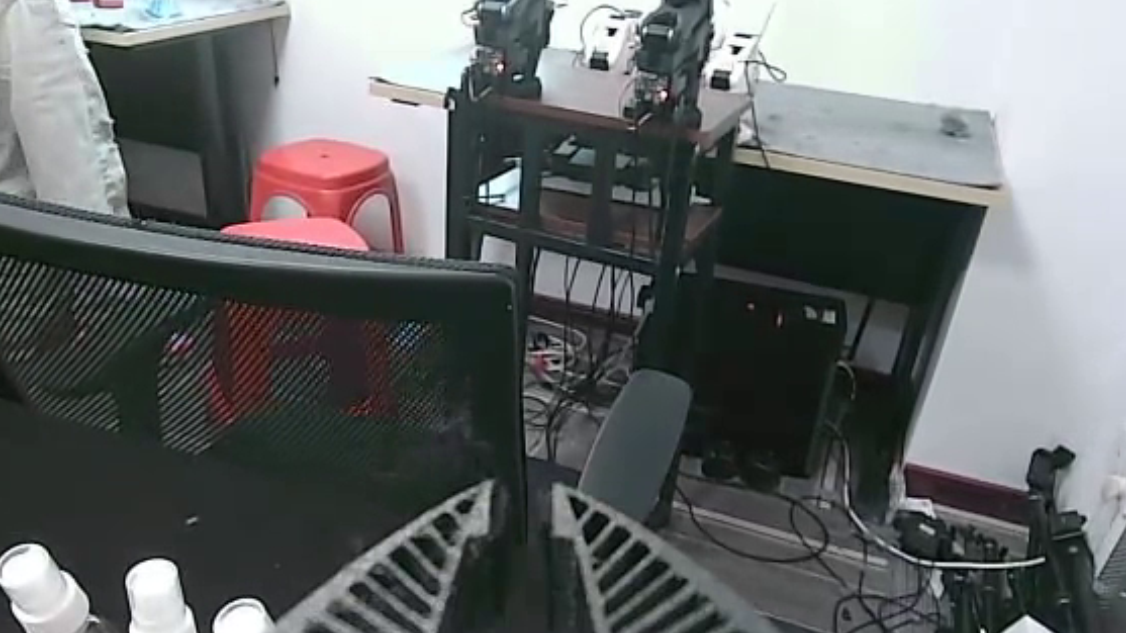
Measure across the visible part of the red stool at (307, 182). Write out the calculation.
Real span ≈ 29.1 cm
Opposite edges: (257, 170), (398, 205)
Span in pixels = √((398 − 257)² + (205 − 170)²) = 145 px
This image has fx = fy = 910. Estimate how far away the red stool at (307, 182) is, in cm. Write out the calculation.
Depth = focal length × real span / span in pixels = 910 × 29.1 / 145 = 182.6 cm
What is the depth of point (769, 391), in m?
1.572
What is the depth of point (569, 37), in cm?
156.2
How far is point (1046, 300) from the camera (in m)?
1.502
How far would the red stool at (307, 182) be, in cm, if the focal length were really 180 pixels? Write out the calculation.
Depth = focal length × real span / span in pixels = 180 × 29.1 / 145 = 36.1 cm
